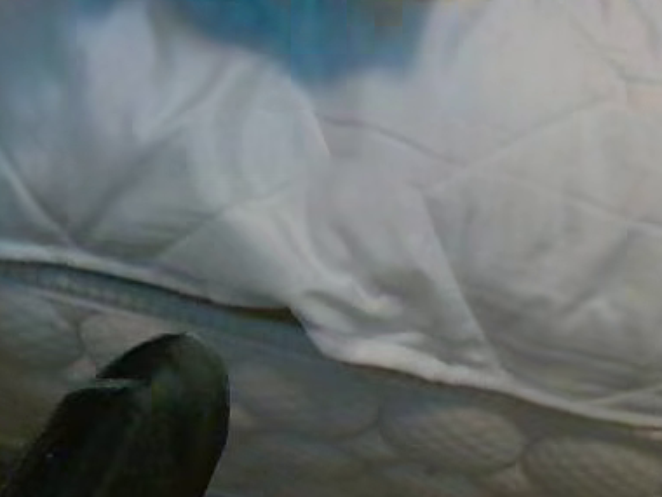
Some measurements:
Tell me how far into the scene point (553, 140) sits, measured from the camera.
approx. 253 mm
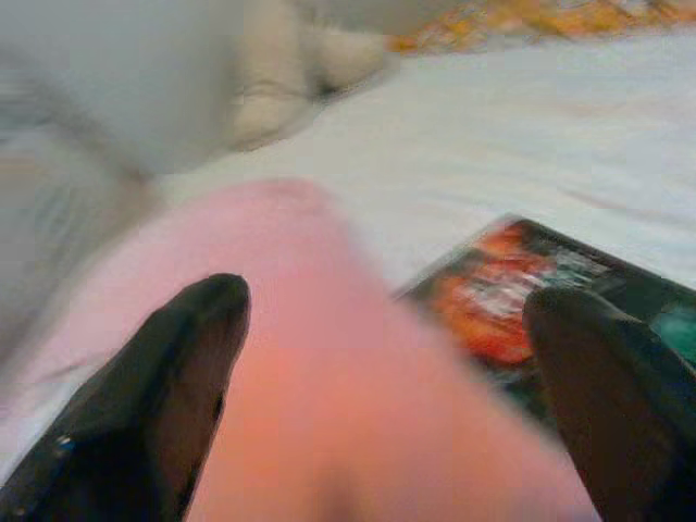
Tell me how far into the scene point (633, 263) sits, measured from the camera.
approx. 319 mm
